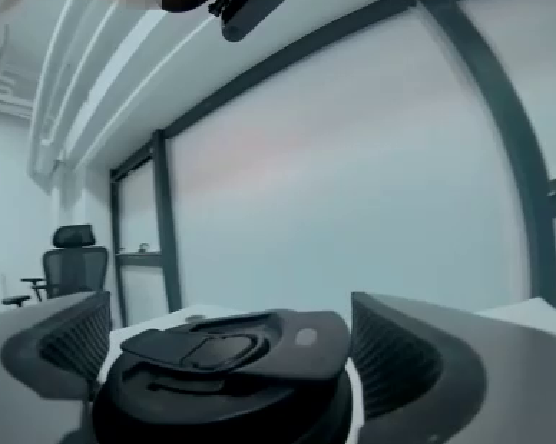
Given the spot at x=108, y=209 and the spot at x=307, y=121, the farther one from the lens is the spot at x=108, y=209.
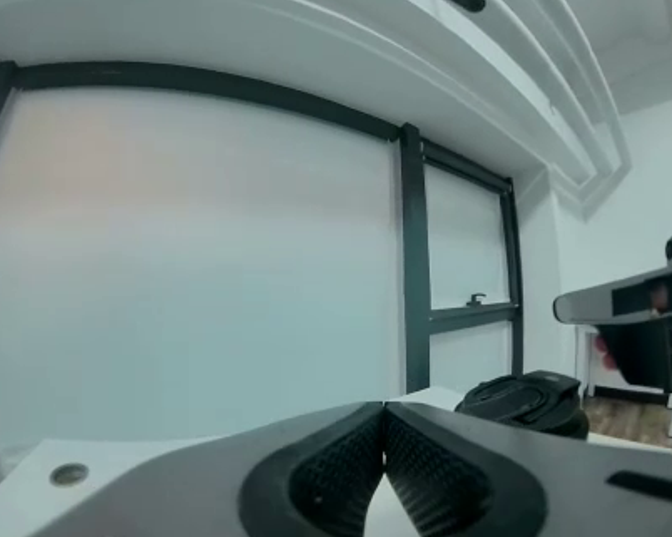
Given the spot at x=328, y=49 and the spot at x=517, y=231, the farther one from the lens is the spot at x=517, y=231.
